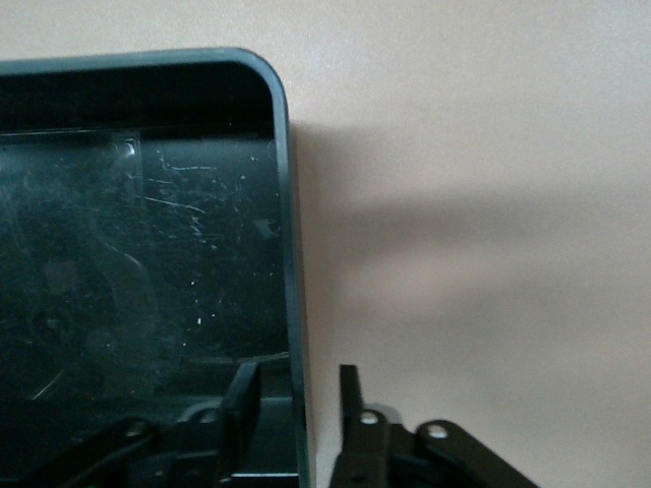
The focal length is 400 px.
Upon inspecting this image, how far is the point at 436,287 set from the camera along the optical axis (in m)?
0.224

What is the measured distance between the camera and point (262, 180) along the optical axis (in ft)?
0.691

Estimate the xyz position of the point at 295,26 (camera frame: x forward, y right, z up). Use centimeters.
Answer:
(19.7, -1.6, 11.0)

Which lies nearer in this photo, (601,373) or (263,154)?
(263,154)

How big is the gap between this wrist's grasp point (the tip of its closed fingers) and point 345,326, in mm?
71

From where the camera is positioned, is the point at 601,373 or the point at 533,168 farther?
the point at 601,373

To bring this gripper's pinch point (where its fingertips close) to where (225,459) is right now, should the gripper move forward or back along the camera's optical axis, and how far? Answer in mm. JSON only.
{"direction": "back", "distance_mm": 58}

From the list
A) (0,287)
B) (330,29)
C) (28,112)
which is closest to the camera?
(28,112)

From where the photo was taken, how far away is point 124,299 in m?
0.225

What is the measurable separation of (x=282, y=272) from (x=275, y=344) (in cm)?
4.2

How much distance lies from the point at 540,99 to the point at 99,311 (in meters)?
0.268

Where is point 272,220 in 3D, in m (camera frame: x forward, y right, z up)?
(0.214, -0.030, 0.014)

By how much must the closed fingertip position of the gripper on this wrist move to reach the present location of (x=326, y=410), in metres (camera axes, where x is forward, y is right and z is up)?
(0.079, 0.010, -0.042)

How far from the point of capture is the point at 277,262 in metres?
0.218

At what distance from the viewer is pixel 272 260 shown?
0.218 meters

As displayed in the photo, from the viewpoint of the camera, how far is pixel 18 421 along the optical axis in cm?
22.9

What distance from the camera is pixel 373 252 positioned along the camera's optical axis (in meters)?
0.221

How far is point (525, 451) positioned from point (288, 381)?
0.156 meters

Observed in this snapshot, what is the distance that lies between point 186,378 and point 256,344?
1.89 inches

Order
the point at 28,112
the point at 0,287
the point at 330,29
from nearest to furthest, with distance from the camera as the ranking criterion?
the point at 28,112, the point at 330,29, the point at 0,287

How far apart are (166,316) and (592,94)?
0.847 ft

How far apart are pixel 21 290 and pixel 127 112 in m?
0.130

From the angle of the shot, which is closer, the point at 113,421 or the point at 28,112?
the point at 28,112

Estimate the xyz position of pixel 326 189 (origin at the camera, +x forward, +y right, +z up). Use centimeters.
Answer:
(21.4, -0.1, 3.0)

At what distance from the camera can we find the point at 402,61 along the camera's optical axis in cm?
19.9

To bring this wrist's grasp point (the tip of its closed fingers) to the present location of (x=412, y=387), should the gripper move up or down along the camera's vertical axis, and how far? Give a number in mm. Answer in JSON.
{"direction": "down", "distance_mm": 26}

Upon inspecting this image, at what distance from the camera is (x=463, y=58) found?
0.197 m
